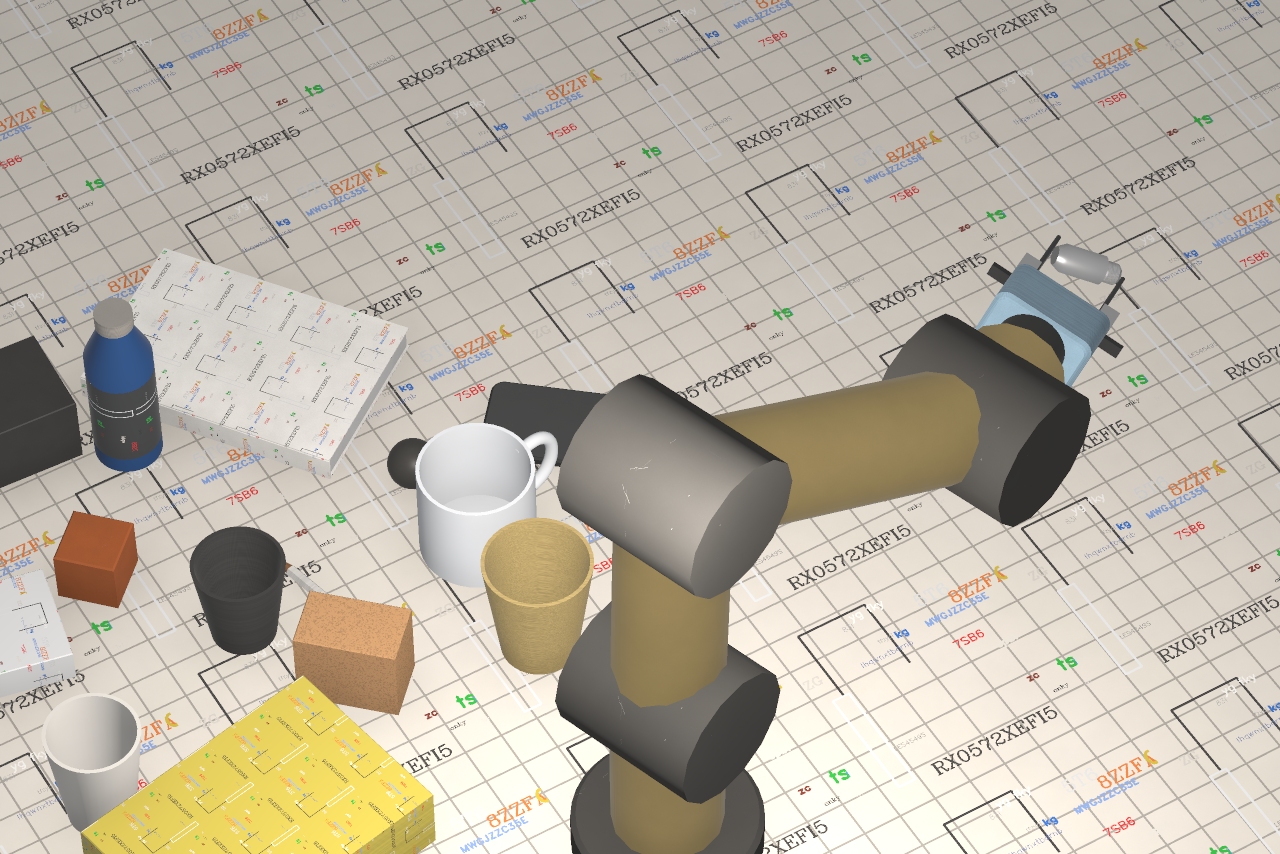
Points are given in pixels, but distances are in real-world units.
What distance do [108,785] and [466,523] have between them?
0.349m

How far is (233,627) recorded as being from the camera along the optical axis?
13.245ft

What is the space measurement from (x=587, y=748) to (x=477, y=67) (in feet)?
2.310

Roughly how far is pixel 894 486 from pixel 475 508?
0.512 m

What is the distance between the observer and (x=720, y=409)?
13.860ft

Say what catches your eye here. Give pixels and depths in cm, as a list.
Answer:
- cup (537, 591): 407.7 cm

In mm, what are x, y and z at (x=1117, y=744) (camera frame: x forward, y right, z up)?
(4016, 357, -237)

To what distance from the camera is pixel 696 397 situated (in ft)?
13.885

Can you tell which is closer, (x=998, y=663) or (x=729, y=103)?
(x=998, y=663)

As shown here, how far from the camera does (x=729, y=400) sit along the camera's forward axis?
4.230 metres

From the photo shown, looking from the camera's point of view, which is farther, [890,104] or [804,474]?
[890,104]

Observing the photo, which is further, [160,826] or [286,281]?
[286,281]

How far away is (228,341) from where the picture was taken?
4.242 m

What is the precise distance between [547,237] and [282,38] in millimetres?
315

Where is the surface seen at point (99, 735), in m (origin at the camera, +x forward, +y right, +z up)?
(3.958, -0.398, -0.227)

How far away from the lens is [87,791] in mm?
3907

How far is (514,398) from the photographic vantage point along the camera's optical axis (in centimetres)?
422.1

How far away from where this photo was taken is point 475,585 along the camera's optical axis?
4.111 metres
